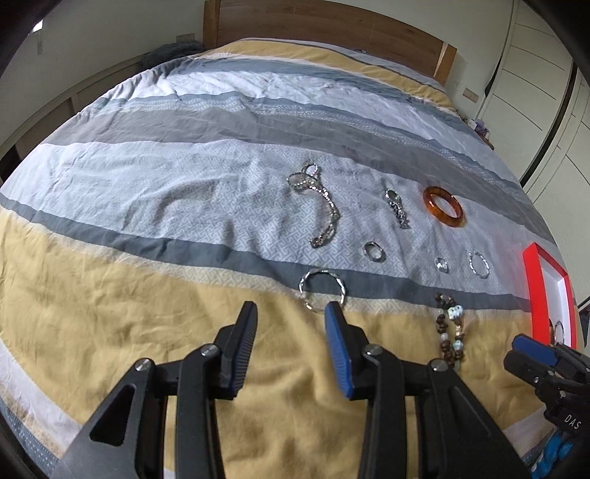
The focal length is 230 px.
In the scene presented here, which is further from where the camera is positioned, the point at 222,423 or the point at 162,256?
the point at 162,256

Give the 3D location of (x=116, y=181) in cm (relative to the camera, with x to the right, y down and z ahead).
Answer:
(-23.6, -9.0, 22.7)

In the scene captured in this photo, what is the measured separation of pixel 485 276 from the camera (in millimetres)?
218

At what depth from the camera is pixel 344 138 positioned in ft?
1.13

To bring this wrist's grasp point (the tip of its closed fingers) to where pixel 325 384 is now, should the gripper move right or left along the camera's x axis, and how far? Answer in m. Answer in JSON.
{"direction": "right", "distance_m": 0.023}

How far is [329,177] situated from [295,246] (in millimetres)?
119

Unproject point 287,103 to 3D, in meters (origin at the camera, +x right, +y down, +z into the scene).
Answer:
(-0.010, -0.320, 0.427)

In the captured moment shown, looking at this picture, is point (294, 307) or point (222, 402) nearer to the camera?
point (222, 402)

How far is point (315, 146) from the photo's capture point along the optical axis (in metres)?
0.31

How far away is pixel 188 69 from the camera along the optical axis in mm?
689

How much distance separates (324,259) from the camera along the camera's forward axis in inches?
7.83

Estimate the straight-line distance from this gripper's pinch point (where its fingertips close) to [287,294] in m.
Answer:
0.05

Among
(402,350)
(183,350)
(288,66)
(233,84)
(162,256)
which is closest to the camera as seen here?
(183,350)

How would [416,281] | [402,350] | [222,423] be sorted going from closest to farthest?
[222,423] < [402,350] < [416,281]

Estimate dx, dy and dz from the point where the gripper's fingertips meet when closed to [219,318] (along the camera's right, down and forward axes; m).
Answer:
(-0.054, 0.018, 0.028)

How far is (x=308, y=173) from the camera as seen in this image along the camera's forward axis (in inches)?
10.62

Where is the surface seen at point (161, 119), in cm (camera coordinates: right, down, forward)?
(-25.9, -25.5, 34.0)

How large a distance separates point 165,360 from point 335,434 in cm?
13.0

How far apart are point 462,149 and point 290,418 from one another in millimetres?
758

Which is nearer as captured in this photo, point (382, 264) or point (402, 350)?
point (402, 350)

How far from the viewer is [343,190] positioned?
260mm

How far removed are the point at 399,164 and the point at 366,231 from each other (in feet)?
0.61

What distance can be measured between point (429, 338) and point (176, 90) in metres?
0.75

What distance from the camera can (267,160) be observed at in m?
0.27

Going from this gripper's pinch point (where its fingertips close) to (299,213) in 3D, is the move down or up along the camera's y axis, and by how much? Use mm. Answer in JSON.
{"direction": "up", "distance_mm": 70}

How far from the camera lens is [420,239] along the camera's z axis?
0.24 m

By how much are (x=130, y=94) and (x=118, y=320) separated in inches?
29.06
